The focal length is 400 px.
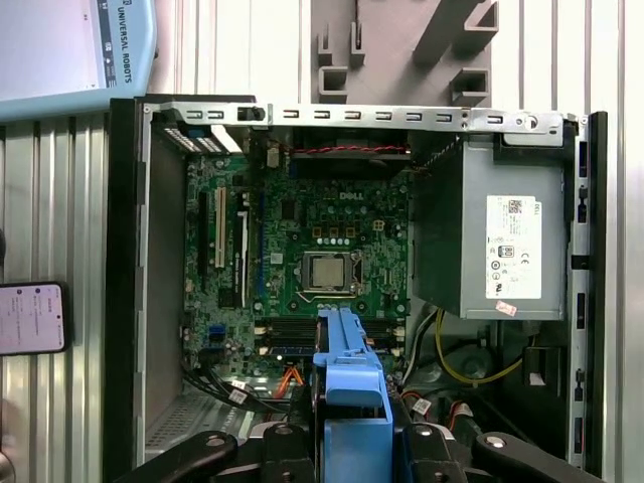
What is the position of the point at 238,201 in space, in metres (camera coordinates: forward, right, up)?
(0.429, -0.088, 0.049)

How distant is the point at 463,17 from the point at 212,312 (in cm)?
37.8

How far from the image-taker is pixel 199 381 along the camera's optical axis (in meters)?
0.387

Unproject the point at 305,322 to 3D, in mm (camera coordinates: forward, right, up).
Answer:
(432, -16, -81)

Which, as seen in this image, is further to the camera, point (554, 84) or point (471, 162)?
point (554, 84)

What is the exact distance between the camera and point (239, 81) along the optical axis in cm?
45.1

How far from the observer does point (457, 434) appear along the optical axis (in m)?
0.370

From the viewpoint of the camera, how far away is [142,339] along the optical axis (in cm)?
28.2

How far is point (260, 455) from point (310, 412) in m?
0.029

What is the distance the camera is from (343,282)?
43.4cm

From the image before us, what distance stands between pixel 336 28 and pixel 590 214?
324 millimetres

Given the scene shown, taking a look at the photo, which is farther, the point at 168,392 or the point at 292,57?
the point at 292,57

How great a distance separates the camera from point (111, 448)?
27.9 centimetres

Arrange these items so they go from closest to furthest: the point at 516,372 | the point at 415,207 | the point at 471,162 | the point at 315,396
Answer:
the point at 315,396 < the point at 471,162 < the point at 516,372 < the point at 415,207

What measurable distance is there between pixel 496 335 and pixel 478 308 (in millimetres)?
179

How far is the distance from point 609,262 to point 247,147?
1.414ft

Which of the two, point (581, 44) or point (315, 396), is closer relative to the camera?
point (315, 396)

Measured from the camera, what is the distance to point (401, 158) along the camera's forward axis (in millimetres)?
298

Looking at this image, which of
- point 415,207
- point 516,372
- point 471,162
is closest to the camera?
point 471,162

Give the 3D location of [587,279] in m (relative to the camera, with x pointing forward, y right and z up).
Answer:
(0.290, 0.196, -0.024)

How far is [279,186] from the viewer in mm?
438

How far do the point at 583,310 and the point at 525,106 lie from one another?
10.72 inches

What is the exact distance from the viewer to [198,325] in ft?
1.422
